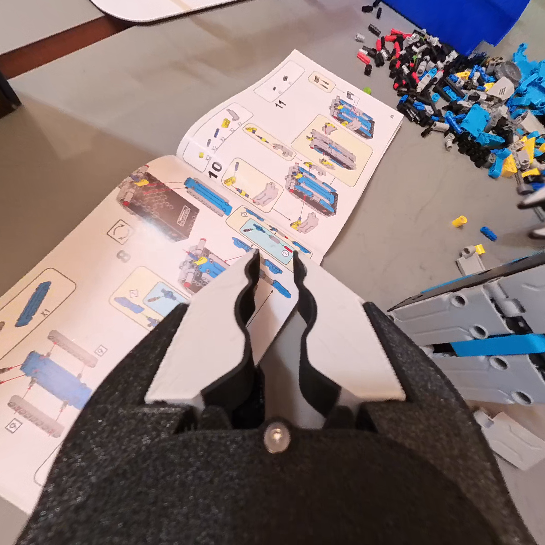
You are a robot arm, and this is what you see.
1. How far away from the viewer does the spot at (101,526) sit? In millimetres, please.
41 mm.
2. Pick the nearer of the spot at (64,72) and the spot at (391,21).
The spot at (64,72) is closest.
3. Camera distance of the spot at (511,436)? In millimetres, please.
The camera is 146 mm from the spot at (511,436).
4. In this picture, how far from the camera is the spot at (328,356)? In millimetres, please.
It's about 73 mm away.
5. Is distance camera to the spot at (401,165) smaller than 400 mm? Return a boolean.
True
